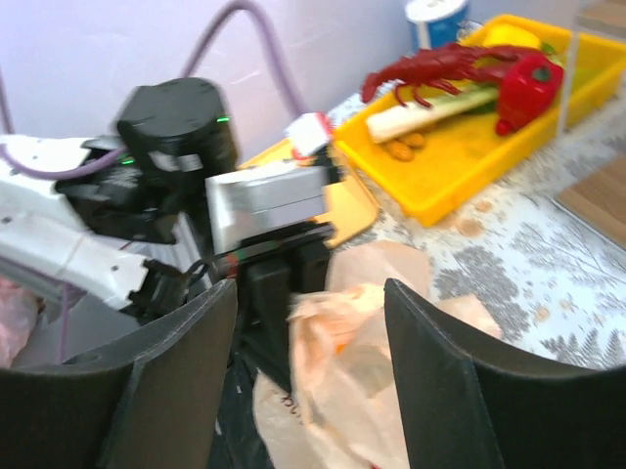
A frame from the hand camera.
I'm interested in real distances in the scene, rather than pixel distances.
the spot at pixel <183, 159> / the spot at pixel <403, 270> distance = 9 inches.
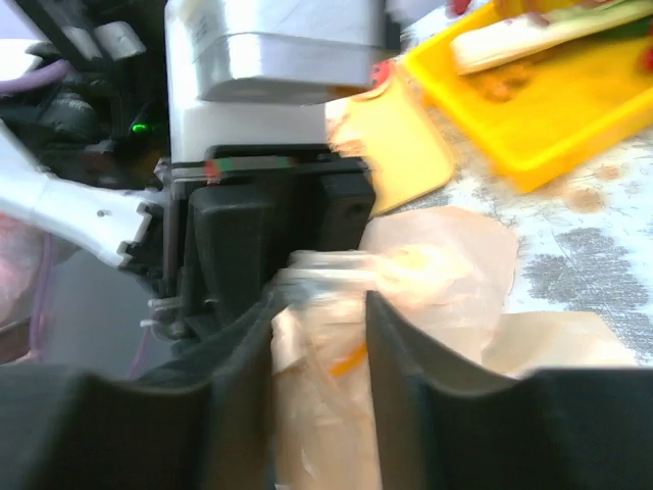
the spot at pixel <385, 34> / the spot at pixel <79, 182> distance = 9 inches.
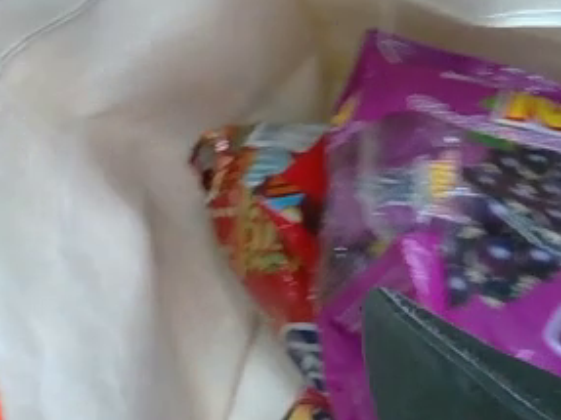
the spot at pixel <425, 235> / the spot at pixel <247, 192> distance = 4 inches.
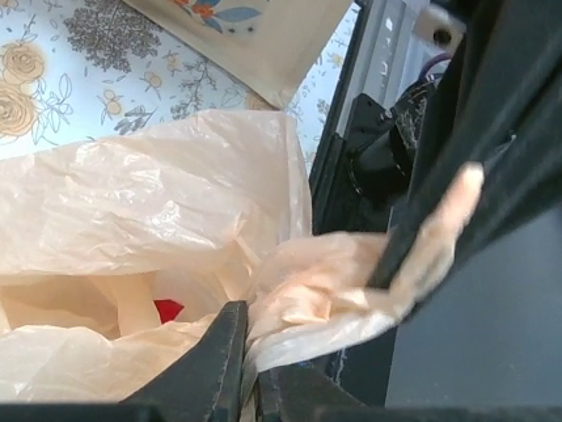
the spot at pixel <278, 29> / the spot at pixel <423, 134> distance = 13 inches.
